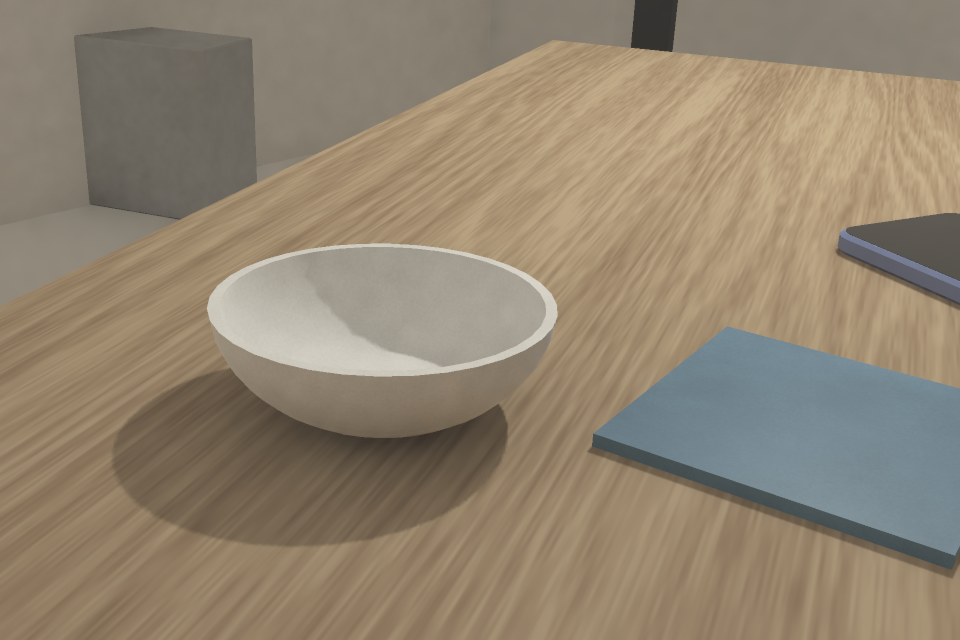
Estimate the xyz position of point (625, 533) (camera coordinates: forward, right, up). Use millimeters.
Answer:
(257, 33, -48)

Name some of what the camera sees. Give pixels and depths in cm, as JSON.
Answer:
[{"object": "bowl", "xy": [382, 332], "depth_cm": 33.6}]

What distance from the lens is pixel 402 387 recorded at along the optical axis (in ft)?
0.855

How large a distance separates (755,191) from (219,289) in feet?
0.964

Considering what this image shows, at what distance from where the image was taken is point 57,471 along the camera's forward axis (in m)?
0.271

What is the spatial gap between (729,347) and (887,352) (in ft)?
0.174

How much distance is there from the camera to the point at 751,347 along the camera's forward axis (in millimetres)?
346

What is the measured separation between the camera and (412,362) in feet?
1.067

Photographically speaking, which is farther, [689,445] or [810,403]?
[810,403]

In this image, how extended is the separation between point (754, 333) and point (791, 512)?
108 millimetres

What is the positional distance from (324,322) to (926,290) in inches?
8.62

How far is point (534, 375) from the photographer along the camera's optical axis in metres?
0.330

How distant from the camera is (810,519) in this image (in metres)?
0.264

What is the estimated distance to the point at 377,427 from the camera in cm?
27.1

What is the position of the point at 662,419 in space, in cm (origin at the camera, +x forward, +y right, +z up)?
(30.0, 4.8, -2.6)

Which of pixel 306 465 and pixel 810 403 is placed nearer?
pixel 306 465

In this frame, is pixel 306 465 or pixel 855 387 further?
pixel 855 387

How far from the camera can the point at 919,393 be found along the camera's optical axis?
0.321 metres
